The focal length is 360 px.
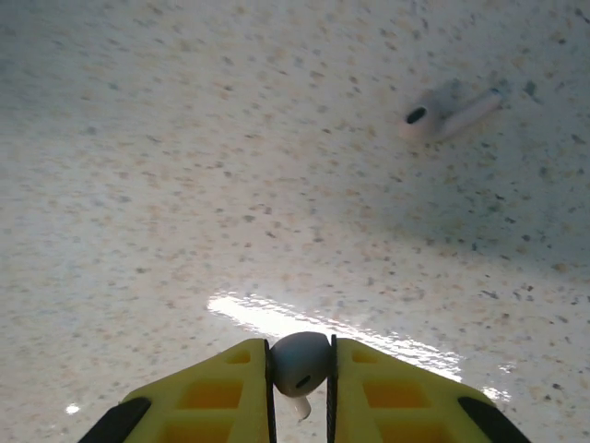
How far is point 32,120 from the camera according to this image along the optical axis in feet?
0.641

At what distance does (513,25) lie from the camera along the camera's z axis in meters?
0.111

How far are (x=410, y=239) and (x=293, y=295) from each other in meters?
0.054

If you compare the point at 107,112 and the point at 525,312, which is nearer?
the point at 525,312

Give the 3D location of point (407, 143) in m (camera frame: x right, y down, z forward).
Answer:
(0.039, -0.029, 0.128)

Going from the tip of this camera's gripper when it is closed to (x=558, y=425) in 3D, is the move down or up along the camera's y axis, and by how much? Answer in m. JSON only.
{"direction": "down", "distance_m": 0.035}

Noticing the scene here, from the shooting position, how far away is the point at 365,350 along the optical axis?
81 mm

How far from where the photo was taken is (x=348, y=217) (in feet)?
0.458

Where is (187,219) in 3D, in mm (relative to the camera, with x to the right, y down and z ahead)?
(-51, -3, 168)

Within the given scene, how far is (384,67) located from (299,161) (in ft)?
0.150

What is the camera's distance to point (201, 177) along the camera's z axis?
6.35 inches

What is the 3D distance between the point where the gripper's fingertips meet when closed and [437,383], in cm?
3.7

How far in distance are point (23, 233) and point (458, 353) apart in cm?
24.2

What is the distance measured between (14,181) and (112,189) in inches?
3.04

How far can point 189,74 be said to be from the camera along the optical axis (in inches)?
6.10

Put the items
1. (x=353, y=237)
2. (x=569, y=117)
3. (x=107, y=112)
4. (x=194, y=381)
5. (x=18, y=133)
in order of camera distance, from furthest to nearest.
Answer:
(x=18, y=133) → (x=107, y=112) → (x=353, y=237) → (x=569, y=117) → (x=194, y=381)

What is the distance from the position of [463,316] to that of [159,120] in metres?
0.151

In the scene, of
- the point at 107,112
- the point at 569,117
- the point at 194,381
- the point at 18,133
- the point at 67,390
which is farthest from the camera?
the point at 67,390

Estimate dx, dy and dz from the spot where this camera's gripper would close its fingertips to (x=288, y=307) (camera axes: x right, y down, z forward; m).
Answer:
(-0.005, 0.001, 0.063)

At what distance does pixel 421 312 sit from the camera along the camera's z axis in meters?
0.135

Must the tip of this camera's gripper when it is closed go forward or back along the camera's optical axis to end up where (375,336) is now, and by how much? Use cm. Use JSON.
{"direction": "forward", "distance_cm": 5.1}

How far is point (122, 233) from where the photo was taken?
184mm

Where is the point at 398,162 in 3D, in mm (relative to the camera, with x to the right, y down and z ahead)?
(37, -22, 130)

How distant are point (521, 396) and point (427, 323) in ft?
0.131

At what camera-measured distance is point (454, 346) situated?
0.133 metres

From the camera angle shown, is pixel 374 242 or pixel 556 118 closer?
pixel 556 118
